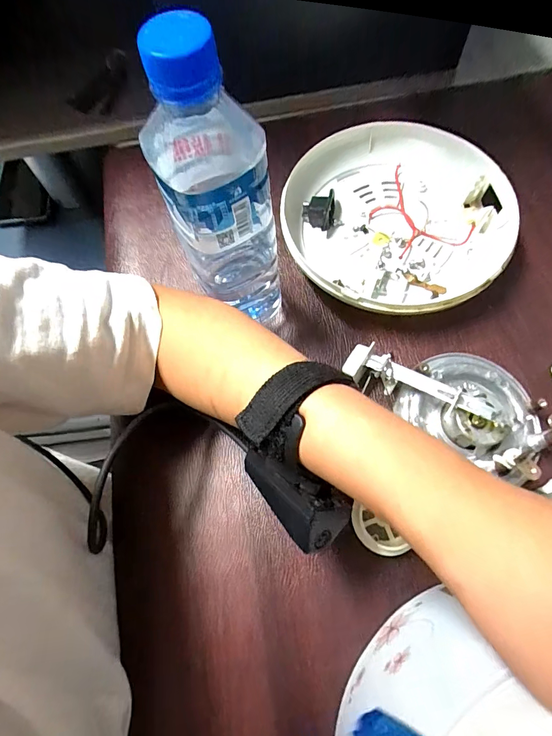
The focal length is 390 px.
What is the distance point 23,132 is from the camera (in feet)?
1.46

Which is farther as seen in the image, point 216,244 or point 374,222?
point 374,222

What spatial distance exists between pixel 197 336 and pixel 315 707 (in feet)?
0.80

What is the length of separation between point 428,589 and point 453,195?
351 mm

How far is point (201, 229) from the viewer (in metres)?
0.23

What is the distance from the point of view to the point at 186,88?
172 millimetres

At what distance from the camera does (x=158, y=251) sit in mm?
392

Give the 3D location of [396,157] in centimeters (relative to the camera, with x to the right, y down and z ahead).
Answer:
(12.5, -21.8, 40.3)

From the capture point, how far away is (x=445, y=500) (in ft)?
0.47

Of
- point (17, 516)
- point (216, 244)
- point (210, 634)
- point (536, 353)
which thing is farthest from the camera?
point (536, 353)

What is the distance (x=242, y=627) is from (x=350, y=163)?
1.414 feet

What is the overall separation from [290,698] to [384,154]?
0.47 metres

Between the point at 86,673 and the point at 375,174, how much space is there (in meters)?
0.46

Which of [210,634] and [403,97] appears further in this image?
[403,97]

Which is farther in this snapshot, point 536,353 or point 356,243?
point 356,243

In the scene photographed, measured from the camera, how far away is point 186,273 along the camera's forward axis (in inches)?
15.21

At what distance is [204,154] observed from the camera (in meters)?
0.26

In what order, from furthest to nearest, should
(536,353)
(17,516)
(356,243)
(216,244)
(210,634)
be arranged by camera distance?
1. (356,243)
2. (536,353)
3. (210,634)
4. (216,244)
5. (17,516)

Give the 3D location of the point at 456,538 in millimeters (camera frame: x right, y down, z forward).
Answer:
(64, 60, 137)

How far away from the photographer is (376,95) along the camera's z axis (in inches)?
17.99

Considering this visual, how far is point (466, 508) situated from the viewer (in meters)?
0.14

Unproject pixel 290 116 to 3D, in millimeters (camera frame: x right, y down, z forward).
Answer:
(18, -295, 457)
